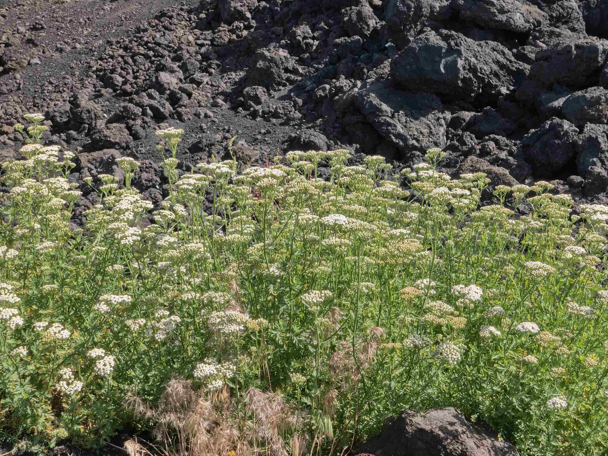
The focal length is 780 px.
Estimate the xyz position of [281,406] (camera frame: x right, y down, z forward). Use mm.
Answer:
(-147, 1165, 5127)

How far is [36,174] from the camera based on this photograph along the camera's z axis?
269 inches

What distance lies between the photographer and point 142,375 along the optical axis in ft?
17.3

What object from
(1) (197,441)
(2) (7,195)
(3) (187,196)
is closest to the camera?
(1) (197,441)

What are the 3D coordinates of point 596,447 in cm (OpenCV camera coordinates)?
(197, 148, 525)

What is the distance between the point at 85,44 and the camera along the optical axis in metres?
16.7

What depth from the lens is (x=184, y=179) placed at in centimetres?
604

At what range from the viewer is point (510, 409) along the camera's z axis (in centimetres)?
526

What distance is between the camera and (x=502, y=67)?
1296cm

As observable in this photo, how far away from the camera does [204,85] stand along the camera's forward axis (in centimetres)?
1482

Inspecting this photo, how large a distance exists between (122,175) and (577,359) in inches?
282

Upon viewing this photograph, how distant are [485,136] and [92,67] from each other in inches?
319

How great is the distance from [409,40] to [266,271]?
9.63 metres

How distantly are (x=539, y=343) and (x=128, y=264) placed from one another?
3130 millimetres

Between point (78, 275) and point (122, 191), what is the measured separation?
985 mm

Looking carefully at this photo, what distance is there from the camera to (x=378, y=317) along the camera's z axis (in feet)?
17.4

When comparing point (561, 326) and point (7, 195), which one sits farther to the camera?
point (7, 195)

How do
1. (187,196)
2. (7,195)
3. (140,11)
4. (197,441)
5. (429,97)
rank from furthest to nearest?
1. (140,11)
2. (429,97)
3. (7,195)
4. (187,196)
5. (197,441)

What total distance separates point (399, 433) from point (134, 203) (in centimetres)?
256

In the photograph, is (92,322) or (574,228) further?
(574,228)

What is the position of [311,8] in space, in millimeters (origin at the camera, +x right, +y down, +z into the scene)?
(167, -4673, 16339)

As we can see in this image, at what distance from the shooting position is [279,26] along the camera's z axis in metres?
16.4
